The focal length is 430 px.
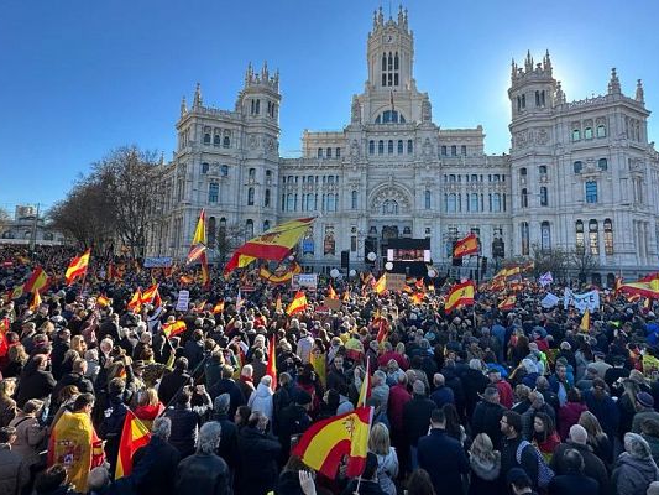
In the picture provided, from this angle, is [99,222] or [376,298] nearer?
[376,298]

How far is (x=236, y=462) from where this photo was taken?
19.1 feet

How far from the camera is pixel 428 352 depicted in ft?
34.6

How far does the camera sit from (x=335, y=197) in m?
65.9

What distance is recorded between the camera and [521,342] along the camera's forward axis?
1124cm

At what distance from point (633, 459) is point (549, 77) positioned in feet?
221

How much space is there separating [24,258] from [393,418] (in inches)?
1831

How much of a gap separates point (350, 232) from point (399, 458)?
56.1 m

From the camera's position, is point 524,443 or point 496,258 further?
point 496,258

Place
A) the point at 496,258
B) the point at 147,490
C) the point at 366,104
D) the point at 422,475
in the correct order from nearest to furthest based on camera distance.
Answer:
the point at 422,475 → the point at 147,490 → the point at 496,258 → the point at 366,104

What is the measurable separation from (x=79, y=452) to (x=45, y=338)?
15.3ft

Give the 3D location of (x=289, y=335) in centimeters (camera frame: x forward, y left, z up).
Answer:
(1280, 117, -262)

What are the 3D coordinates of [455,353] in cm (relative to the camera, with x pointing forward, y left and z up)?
(1014, -301, -252)

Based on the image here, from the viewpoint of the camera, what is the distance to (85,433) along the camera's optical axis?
204 inches

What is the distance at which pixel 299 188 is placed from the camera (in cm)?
6650

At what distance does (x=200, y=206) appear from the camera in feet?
201

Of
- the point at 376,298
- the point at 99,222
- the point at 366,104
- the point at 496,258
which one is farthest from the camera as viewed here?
the point at 366,104

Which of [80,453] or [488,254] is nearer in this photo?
[80,453]

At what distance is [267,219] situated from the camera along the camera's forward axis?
6375cm

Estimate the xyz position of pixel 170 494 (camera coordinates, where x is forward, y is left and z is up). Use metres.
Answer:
(5.07, 1.86, -2.88)

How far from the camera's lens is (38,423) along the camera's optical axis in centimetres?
562

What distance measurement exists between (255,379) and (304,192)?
2298 inches

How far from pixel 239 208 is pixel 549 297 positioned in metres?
48.9
